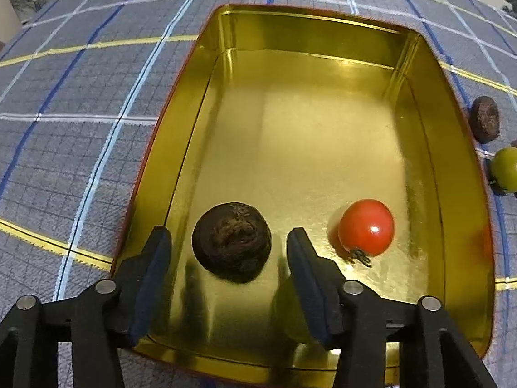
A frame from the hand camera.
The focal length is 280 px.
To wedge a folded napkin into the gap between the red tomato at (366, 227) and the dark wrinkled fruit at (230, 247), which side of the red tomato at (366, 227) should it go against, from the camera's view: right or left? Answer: Left.
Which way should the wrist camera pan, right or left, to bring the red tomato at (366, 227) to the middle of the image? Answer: Right.
